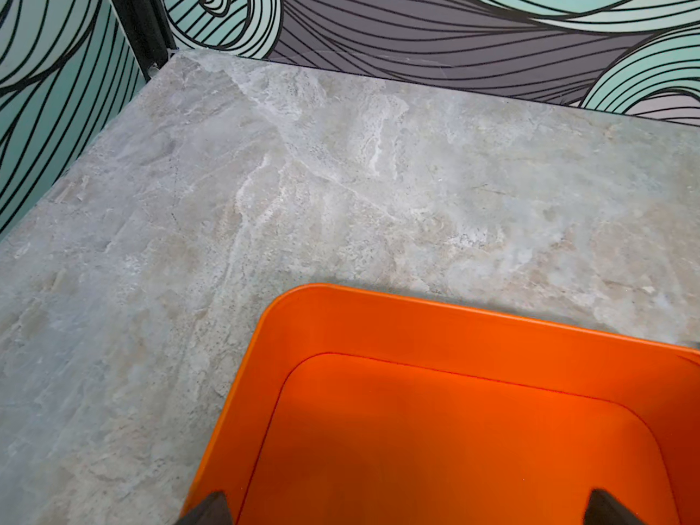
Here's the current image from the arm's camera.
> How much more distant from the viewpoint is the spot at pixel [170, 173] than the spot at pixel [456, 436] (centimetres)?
It's 12.4 cm farther away.
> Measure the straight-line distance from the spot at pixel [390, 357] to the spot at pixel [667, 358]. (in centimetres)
My estimate is 11.8 cm.
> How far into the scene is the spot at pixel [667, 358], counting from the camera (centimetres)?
The spot at pixel [667, 358] sits about 12.7 cm away.
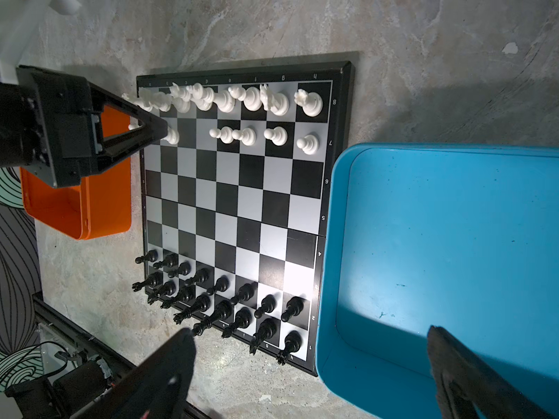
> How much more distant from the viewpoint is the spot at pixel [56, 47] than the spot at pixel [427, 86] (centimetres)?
It's 27.4 cm farther away.
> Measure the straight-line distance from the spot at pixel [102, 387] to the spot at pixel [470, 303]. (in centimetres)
My estimate is 60.2 cm.
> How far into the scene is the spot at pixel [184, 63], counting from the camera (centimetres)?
The spot at pixel [184, 63] sits about 30.1 cm away.
